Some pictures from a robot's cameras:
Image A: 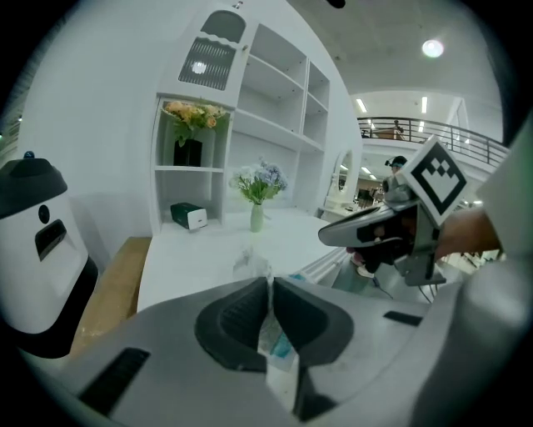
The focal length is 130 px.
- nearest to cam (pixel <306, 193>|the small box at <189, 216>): the small box at <189, 216>
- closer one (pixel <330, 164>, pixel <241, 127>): pixel <241, 127>
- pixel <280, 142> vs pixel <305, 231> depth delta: 17.7 cm
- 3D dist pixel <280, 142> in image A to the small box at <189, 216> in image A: 74.6 cm
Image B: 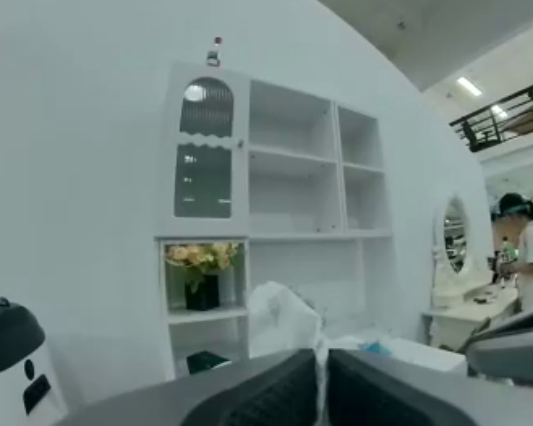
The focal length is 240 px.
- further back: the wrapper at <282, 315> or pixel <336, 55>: pixel <336, 55>
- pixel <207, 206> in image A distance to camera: 68.9 cm
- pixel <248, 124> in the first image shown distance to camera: 53.7 cm
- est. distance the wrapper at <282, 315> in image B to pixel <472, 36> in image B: 576.2 cm
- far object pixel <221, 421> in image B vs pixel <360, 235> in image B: pixel <360, 235> in image B
